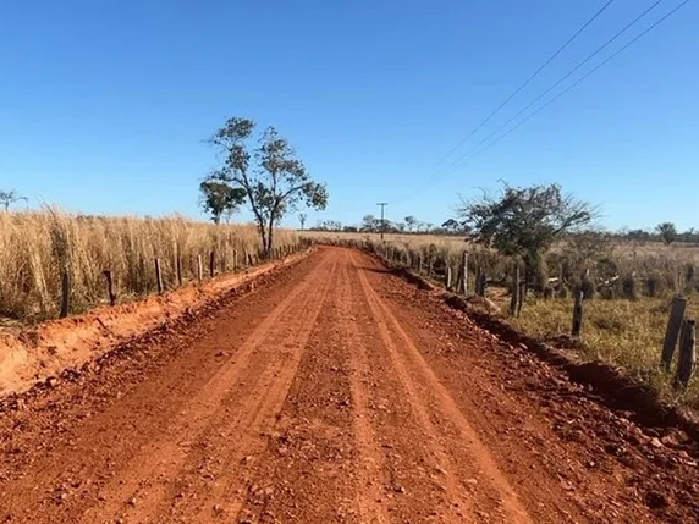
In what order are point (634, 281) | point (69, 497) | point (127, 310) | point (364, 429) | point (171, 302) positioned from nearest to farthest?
point (69, 497) < point (364, 429) < point (127, 310) < point (171, 302) < point (634, 281)

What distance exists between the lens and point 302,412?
6.10m

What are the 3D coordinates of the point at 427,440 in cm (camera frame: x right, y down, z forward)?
(72, 165, 539)

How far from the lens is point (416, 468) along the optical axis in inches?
186

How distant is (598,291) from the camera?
2404 centimetres

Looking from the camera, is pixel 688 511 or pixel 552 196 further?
pixel 552 196

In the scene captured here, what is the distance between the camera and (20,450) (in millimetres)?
4921

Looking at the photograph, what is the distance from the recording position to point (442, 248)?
124ft

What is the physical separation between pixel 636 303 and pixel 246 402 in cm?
1834

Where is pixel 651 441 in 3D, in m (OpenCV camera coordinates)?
(2.91, 1.73, 5.62)

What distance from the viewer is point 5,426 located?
5.51m

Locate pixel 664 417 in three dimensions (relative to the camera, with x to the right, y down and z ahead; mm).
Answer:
(3354, 1655, 6213)

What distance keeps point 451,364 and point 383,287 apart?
12566 millimetres

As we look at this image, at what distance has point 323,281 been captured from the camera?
72.5 ft

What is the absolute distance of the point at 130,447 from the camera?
4994 millimetres

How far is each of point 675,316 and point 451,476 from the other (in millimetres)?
4801

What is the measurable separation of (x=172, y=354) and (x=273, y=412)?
3.21 metres

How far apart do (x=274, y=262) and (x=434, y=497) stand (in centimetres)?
3245

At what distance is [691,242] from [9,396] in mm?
79815

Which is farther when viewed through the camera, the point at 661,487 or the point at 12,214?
the point at 12,214

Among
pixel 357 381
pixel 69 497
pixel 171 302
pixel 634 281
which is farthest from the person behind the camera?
pixel 634 281

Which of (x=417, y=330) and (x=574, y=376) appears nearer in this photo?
(x=574, y=376)

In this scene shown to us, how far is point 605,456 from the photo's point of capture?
521 cm
